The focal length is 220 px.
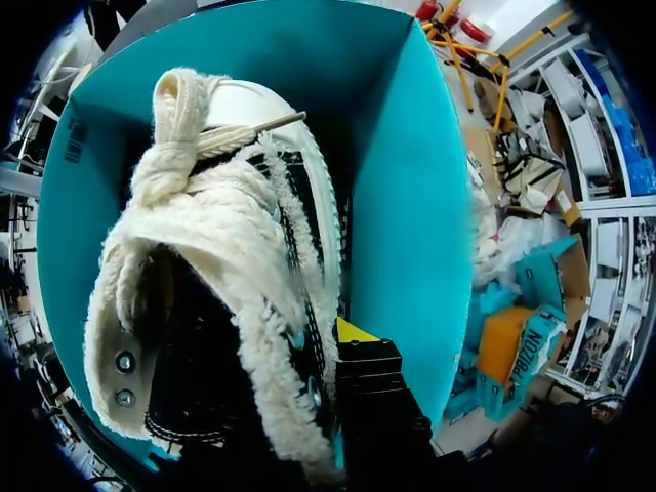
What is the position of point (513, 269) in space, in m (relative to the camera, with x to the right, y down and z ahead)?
(1.090, 0.152, 0.939)

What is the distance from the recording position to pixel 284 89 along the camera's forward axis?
15.5 cm

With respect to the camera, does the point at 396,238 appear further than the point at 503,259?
No

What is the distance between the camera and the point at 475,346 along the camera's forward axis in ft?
3.134

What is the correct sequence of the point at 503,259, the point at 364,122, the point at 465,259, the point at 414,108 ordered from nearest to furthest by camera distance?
the point at 465,259, the point at 414,108, the point at 364,122, the point at 503,259

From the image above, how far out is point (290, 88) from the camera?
15.4cm

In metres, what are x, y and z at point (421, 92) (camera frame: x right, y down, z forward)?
(0.051, -0.083, 0.091)

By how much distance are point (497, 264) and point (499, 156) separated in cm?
69.5

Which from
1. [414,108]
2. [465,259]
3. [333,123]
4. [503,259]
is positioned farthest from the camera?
[503,259]

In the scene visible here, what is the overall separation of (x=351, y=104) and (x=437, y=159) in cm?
13.7

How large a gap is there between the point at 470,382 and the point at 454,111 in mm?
1545

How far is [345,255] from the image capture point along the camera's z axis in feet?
0.666

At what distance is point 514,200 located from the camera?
0.948m

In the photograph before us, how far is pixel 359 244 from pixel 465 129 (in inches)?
55.60

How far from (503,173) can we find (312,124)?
1.368 m

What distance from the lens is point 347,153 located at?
20.9 centimetres

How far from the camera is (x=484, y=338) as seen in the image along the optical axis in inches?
34.64

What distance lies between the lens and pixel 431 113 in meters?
0.088

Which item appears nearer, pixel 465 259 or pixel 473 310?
pixel 465 259

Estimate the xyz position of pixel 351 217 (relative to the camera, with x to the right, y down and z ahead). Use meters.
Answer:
(0.020, -0.024, 0.202)

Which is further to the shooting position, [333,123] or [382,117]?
[333,123]

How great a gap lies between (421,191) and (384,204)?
4.1 cm

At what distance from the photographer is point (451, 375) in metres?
0.077
